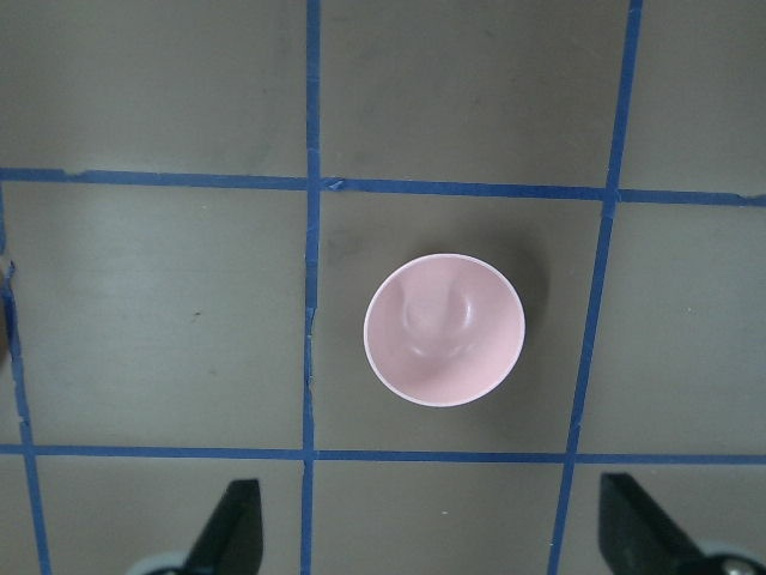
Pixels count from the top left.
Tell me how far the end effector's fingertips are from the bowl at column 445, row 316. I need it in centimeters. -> About 30.5 centimeters.
